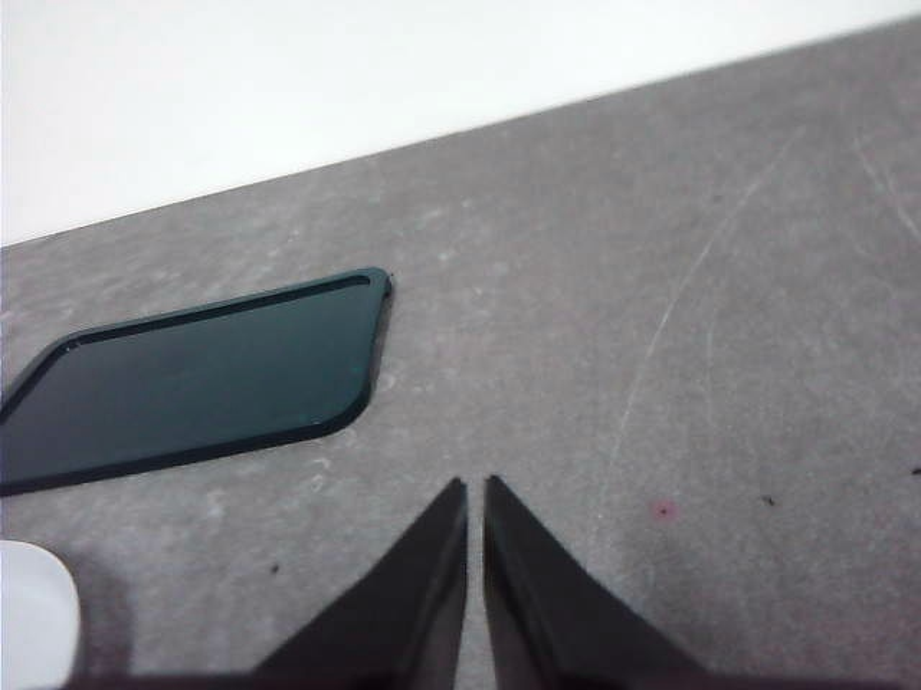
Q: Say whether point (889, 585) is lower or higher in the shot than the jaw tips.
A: lower
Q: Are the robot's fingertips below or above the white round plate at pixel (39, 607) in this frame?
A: above
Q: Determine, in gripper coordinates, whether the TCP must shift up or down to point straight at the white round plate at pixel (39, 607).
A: down
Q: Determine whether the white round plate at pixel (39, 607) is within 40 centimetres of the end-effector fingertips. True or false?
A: true
